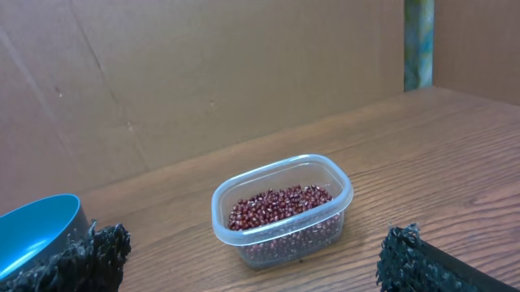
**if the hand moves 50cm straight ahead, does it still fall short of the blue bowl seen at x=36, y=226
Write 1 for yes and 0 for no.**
0

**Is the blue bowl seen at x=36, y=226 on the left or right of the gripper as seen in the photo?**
left

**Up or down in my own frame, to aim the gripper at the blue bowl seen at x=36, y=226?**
down

